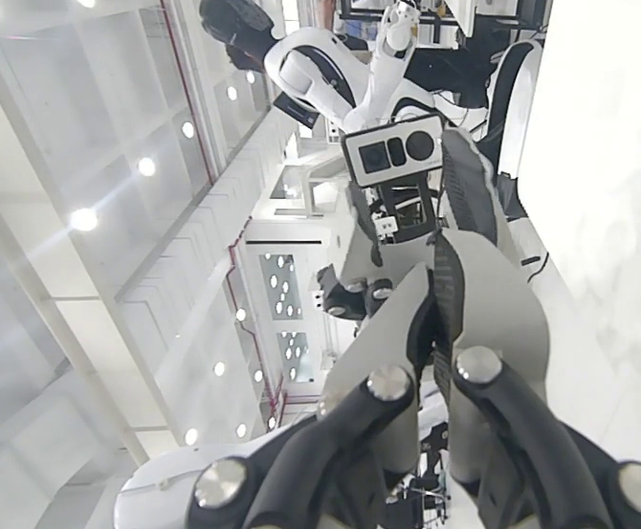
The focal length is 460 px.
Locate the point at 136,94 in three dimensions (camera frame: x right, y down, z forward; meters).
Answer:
(-1.760, -1.766, 5.146)

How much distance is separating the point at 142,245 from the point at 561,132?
5338mm

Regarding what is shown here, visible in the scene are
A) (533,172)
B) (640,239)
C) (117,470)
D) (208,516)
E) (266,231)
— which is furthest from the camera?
(266,231)

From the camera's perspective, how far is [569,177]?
1.170 ft

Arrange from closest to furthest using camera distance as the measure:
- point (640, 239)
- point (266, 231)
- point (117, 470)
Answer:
point (640, 239), point (117, 470), point (266, 231)

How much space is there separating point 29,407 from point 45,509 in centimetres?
96.5

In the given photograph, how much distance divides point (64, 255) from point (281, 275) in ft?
7.754

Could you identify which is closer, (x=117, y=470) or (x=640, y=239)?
(x=640, y=239)

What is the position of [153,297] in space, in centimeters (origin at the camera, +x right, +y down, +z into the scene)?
(-161.2, 34.2, 514.8)

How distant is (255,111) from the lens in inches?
261.59

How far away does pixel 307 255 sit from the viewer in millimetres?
5982

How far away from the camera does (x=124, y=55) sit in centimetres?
502.5

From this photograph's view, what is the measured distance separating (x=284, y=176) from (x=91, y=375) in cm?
335.9

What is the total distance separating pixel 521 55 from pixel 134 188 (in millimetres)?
4514

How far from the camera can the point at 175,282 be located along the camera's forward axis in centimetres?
540.6

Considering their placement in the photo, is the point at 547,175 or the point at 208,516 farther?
the point at 547,175

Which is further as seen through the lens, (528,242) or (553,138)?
(528,242)

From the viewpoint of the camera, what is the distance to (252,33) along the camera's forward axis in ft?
5.722

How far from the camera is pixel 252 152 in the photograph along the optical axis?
20.400 ft

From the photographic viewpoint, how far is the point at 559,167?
38.1 cm

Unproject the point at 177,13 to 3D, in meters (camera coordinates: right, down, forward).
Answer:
(-1.428, -2.752, 5.332)

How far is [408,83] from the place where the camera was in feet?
5.244

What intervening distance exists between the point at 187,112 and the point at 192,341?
2.754 metres
